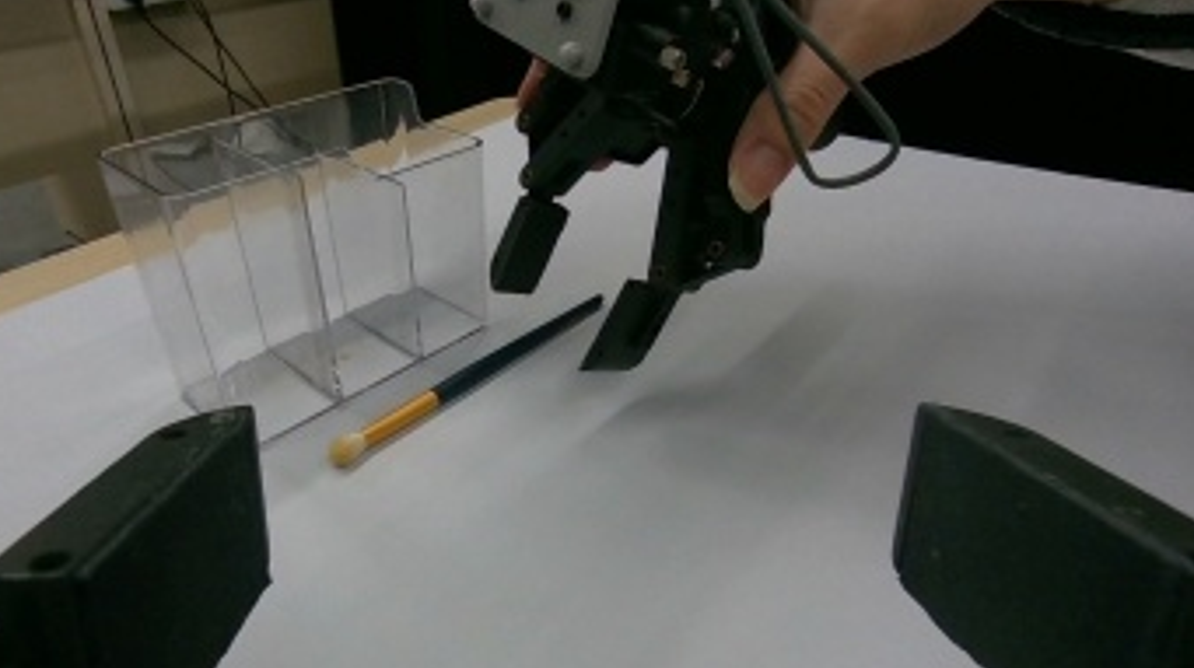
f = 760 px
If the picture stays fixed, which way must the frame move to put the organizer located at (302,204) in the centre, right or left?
left
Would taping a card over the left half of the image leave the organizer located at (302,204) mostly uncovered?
no
